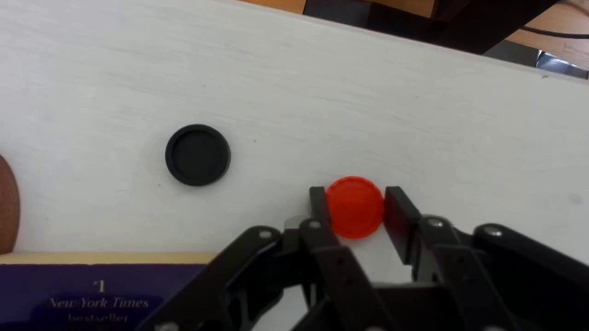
please estimate depth for the orange-red circle at 355,210 167 mm
Camera distance of the black disc at 197,155? 171 mm
Find the depth of point 72,22. 178 mm
How long would a straight line from the black disc at 197,155 to the orange-red circle at 355,210 be? 83 mm
